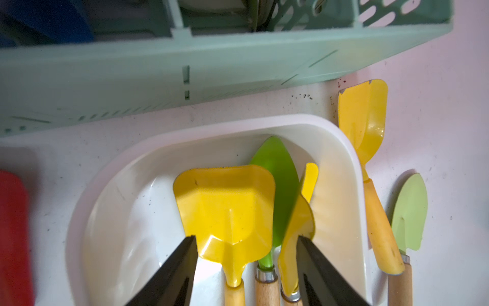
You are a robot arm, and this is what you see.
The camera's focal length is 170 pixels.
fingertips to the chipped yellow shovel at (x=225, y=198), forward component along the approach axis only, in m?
I'd say 0.031 m.

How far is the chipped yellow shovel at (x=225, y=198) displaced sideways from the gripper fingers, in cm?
Just about 1.4 cm left.

